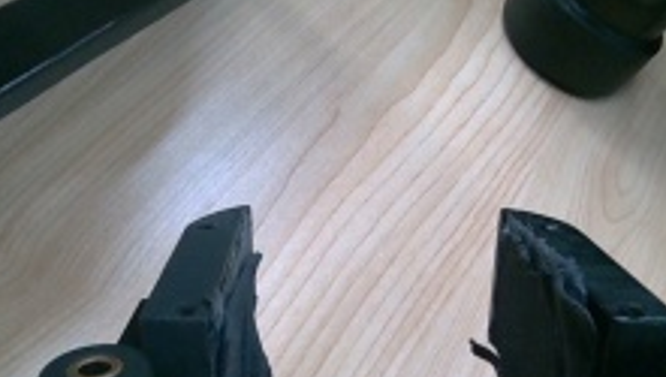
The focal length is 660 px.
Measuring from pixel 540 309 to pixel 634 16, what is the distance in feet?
0.915

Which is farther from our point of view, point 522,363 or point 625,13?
point 625,13

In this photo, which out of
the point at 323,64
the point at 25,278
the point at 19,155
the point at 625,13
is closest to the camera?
the point at 25,278

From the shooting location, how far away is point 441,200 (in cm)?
27.7

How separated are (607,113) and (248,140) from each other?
0.207m

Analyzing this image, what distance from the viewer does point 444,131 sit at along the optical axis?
30.0 centimetres

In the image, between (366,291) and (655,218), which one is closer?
(366,291)

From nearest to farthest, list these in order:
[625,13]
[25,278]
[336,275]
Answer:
[25,278] → [336,275] → [625,13]

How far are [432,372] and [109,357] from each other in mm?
177

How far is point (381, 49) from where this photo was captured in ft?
1.026

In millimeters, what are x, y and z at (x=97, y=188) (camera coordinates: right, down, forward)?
(-79, 0, 219)

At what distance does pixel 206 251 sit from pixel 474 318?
18.0 cm

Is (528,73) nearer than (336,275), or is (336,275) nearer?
(336,275)

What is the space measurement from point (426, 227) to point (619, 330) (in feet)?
0.633

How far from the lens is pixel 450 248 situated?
0.265 metres

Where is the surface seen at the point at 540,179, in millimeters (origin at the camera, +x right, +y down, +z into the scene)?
(96, -4, 309)

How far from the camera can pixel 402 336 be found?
235 millimetres

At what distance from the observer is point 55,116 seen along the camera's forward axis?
22.7cm

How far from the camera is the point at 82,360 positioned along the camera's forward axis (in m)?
0.071

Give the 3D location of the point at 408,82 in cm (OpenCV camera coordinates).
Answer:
(3.4, -4.8, 30.8)

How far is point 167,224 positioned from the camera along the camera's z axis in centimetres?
22.1

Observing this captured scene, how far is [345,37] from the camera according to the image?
0.307m

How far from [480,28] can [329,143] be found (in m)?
0.130
